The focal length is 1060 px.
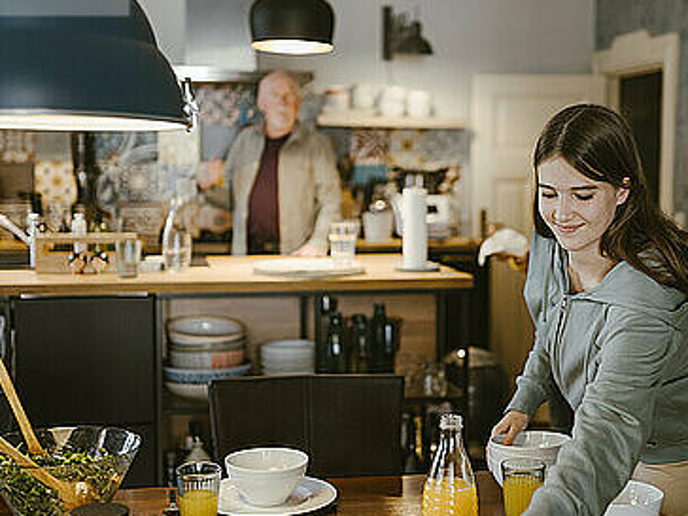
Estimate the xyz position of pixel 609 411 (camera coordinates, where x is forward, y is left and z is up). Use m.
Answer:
(1.71, -0.43, -0.25)

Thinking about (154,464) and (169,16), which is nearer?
(154,464)

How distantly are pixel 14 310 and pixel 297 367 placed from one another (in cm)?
100

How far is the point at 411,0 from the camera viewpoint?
6.74 metres

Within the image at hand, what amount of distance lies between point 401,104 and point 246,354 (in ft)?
9.31

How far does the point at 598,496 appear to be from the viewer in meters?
1.59

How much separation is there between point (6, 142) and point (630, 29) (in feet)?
12.5

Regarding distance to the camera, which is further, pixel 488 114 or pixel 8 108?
pixel 488 114

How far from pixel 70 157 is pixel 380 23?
2.08 m

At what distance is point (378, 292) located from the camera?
3.91 m

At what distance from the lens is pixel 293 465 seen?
2039 mm

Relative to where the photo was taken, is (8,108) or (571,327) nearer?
(8,108)

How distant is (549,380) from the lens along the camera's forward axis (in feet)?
7.76

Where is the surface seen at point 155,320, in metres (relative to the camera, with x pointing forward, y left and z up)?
(3.79, 0.66, -0.22)

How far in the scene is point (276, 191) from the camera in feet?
20.1

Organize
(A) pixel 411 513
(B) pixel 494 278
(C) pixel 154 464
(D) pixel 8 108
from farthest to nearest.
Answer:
1. (B) pixel 494 278
2. (C) pixel 154 464
3. (A) pixel 411 513
4. (D) pixel 8 108

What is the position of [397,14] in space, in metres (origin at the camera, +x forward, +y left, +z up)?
(6.73, -0.34, 1.55)

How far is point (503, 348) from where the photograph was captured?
6.12m

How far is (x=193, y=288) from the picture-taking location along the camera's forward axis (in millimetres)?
3756

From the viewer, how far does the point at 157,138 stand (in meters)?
6.57

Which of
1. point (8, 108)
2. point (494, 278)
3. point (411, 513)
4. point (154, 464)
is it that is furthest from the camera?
point (494, 278)

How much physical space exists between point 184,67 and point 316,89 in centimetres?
87

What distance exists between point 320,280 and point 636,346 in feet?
6.90
